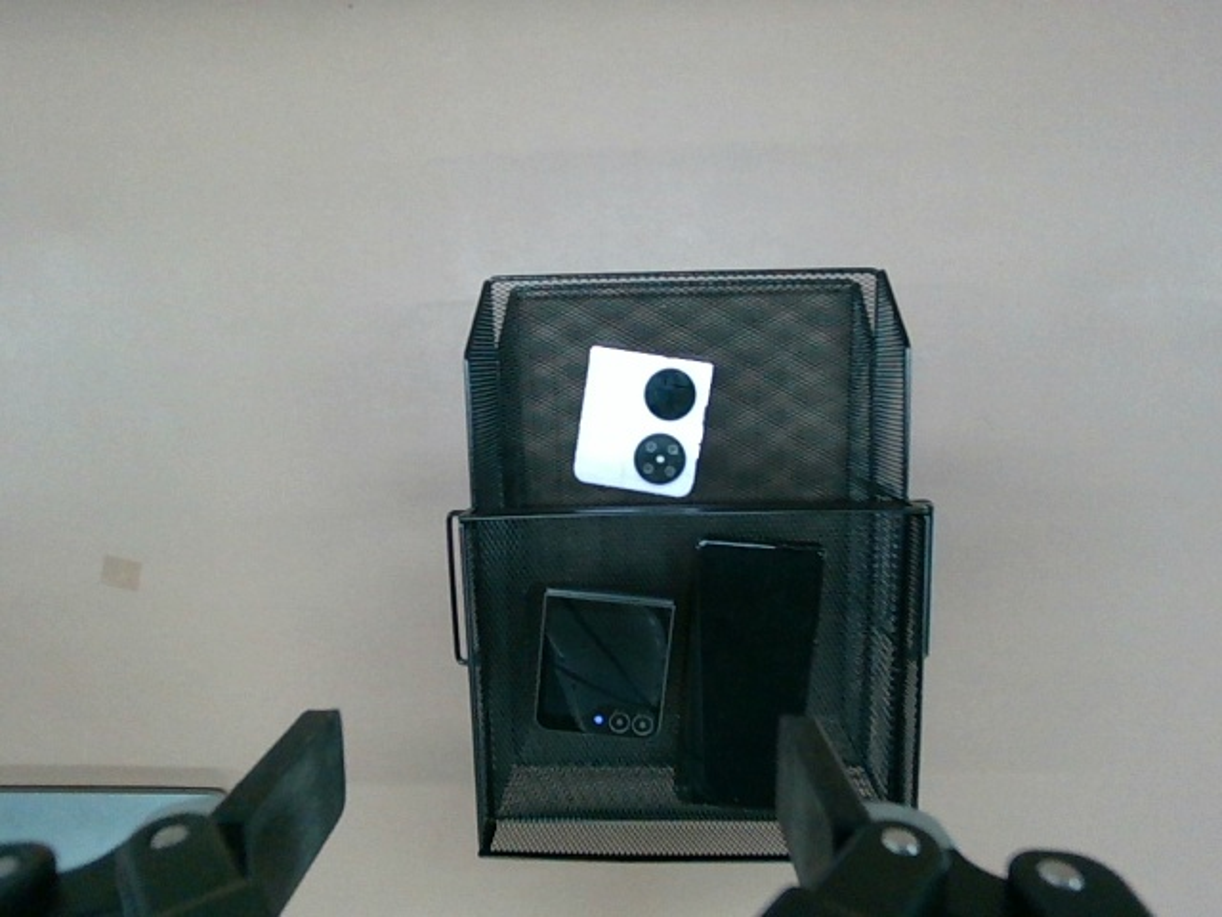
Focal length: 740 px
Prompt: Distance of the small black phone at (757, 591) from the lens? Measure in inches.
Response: around 16.3 in

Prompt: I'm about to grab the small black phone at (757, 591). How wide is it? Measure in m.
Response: around 0.070 m

